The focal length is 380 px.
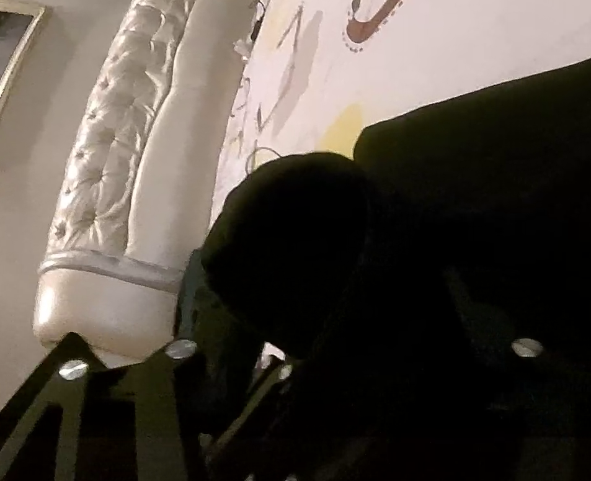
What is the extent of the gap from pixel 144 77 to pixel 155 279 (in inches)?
28.43

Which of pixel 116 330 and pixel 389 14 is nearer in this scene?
pixel 389 14

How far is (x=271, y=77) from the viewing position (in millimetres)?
778

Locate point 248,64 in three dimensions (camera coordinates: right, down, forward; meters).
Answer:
(-0.169, -0.562, 1.142)

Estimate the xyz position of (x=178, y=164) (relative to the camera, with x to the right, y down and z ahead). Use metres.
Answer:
(-0.375, -0.227, 1.147)

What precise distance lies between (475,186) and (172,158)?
112.7 cm

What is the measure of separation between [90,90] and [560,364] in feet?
5.664

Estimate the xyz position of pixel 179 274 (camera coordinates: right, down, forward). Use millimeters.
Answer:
(-342, 107, 1086)

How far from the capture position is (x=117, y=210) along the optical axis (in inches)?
43.76

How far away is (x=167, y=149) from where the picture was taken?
1.154 metres

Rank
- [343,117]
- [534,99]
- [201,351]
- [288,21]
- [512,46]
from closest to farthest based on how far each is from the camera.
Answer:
[201,351]
[534,99]
[512,46]
[343,117]
[288,21]

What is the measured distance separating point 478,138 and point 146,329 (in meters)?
1.052

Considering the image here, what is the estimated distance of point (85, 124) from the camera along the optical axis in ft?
3.953

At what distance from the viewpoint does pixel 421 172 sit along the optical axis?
0.186 m

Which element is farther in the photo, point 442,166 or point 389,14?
point 389,14

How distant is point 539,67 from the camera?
13.3 cm

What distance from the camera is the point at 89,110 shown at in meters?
1.218

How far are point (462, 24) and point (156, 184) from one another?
1.084 meters

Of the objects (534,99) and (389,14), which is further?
(389,14)

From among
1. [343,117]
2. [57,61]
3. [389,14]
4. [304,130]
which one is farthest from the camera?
[57,61]

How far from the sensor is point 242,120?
1018mm

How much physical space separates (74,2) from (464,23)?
6.478ft

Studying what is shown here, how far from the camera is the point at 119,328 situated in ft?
3.300
